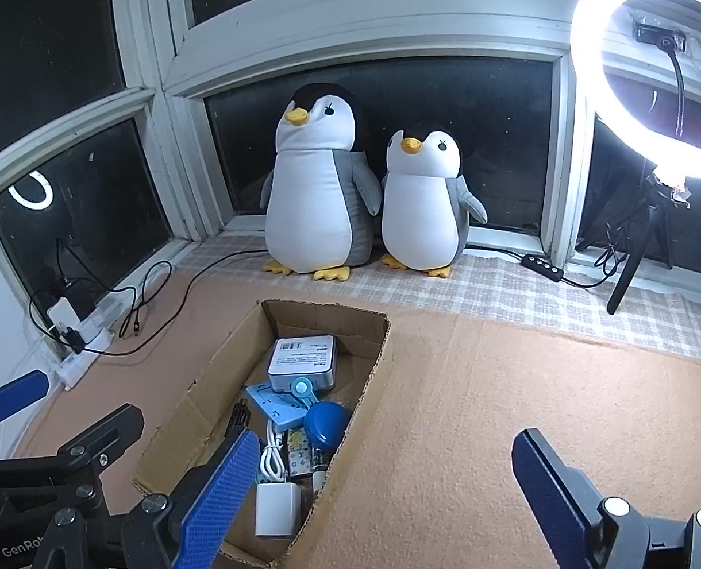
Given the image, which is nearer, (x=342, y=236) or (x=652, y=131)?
(x=652, y=131)

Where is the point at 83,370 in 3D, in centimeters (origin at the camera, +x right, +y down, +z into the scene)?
(-45.0, 12.1, 45.4)

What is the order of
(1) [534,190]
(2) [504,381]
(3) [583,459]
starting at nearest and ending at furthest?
(3) [583,459] → (2) [504,381] → (1) [534,190]

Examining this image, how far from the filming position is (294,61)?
0.474 meters

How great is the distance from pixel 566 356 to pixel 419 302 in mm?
201

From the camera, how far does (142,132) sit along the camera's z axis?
1.973ft

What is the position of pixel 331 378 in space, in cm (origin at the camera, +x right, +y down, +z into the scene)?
(-1.9, 9.3, 34.3)

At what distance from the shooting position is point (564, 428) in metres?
0.273

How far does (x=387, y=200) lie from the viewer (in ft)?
1.615

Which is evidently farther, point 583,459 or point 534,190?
point 534,190

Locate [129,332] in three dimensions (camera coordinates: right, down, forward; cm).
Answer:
(-38.4, 6.8, 52.4)

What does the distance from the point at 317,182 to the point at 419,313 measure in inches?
9.05

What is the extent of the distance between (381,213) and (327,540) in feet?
1.408

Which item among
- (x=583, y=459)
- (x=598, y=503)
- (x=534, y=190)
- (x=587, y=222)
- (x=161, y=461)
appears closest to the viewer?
(x=598, y=503)

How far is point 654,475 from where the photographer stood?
7.94 inches

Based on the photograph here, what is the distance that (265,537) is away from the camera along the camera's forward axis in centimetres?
22.1

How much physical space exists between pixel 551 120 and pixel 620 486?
465 mm

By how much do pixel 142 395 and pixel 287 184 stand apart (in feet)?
1.179

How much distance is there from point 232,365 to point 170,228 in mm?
516

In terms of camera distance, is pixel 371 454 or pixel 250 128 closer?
pixel 371 454

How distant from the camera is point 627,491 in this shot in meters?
0.201

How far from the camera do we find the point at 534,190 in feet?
1.605

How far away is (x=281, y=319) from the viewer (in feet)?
1.372
